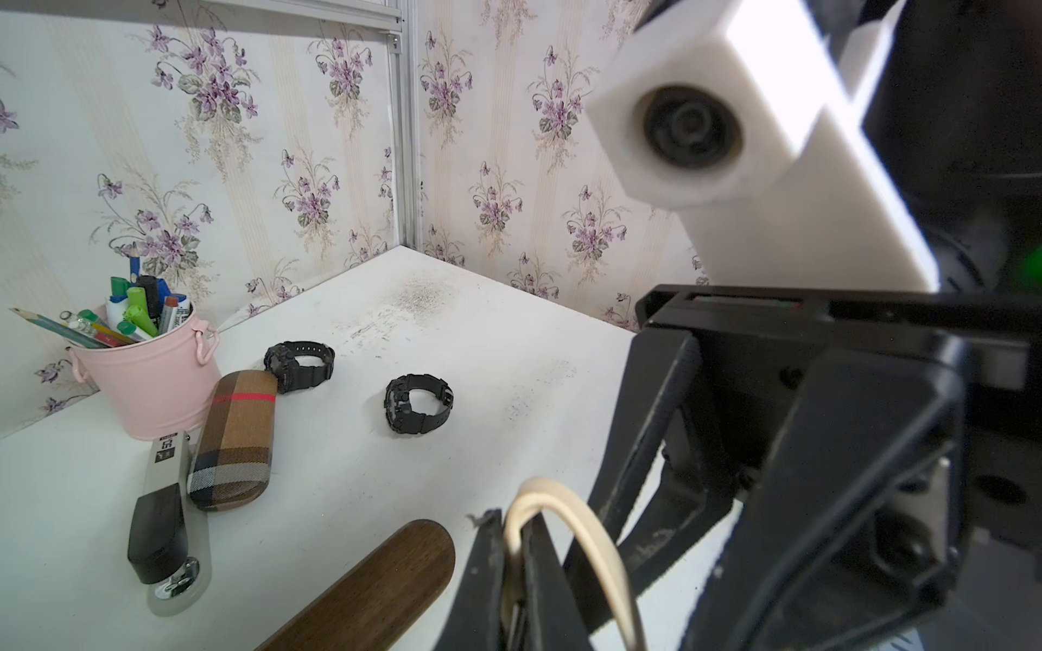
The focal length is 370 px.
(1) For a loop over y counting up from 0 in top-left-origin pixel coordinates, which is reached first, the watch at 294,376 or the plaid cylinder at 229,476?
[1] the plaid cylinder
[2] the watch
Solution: 2
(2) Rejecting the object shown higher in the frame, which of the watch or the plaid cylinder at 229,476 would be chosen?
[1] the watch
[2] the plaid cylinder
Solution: 2
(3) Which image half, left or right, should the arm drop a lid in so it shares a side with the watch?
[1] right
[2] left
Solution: 2
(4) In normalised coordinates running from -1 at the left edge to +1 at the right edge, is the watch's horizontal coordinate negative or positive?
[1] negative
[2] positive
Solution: 1
